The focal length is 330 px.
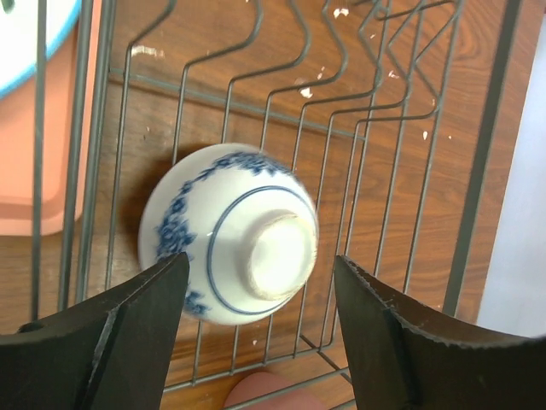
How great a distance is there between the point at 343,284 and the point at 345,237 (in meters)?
0.20

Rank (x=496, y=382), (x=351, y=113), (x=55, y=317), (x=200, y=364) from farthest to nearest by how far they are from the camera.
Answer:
(x=351, y=113) > (x=200, y=364) > (x=55, y=317) > (x=496, y=382)

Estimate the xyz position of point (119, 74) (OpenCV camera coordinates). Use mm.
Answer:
(-92, -77, 191)

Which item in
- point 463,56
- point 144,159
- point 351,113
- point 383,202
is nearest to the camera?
point 144,159

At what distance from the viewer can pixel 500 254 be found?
0.61 m

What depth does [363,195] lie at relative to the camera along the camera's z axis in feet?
1.10

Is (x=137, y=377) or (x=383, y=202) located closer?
(x=137, y=377)

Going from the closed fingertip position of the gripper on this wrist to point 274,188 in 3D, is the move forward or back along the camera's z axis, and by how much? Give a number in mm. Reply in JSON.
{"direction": "forward", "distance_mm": 27}

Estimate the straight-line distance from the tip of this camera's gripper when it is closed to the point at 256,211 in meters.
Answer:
0.03

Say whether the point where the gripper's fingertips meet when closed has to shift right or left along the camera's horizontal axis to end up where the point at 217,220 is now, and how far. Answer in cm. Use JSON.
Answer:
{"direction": "left", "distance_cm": 2.1}

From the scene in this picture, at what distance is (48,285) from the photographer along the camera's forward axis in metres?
0.19

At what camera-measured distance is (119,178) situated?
20.1 cm

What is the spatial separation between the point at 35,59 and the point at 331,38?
8.55 inches

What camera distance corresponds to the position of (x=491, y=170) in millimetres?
505

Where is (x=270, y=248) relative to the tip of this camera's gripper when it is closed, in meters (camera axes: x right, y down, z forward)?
(0.004, -0.004, 0.015)

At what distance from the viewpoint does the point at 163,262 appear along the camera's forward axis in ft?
0.43

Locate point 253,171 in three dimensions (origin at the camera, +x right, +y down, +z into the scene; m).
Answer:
(-0.013, -0.019, 0.173)

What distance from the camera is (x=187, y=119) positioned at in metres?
0.22

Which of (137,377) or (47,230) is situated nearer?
(137,377)

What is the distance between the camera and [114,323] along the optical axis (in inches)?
3.22

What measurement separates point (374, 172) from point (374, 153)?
2.0 cm

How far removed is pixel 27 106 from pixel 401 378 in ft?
0.61

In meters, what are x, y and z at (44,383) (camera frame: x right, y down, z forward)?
(-0.041, 0.030, 0.057)

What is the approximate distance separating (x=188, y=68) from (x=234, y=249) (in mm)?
126

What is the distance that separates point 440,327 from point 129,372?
0.08 meters

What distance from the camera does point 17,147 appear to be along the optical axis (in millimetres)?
155

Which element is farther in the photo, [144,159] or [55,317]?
[144,159]
